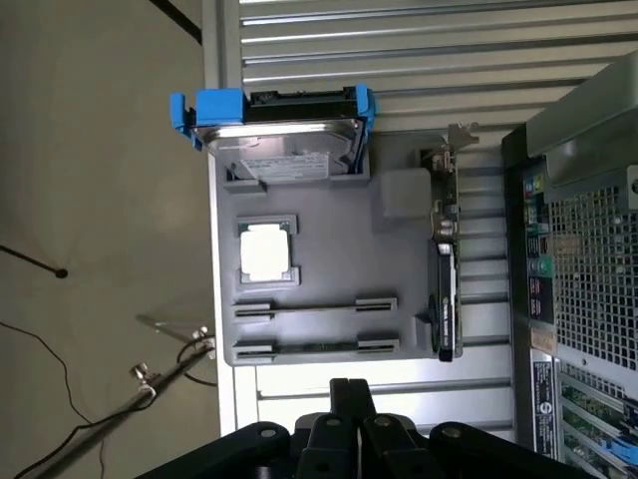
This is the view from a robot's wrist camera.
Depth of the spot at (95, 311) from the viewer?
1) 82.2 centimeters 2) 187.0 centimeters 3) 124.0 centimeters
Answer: 3) 124.0 centimeters
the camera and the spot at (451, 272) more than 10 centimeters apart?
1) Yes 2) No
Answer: 1) Yes
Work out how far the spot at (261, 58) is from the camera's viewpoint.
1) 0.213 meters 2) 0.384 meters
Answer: 2) 0.384 meters
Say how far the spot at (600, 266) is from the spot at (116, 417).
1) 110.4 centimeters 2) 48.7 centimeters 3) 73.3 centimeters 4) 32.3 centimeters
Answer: 2) 48.7 centimeters
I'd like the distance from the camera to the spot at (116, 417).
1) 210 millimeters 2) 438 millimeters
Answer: 2) 438 millimeters
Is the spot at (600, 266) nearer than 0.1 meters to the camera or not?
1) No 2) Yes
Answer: 1) No
